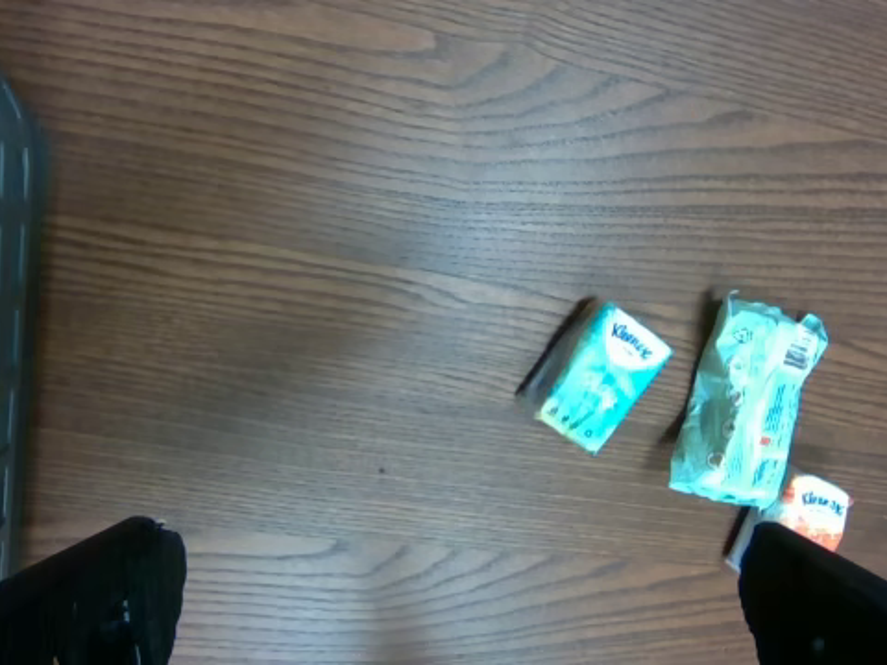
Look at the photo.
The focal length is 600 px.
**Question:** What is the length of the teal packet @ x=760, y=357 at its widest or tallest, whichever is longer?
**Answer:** 11.6cm

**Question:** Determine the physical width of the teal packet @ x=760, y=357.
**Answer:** 6.1cm

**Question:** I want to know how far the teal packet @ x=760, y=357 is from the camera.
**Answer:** 34.3cm

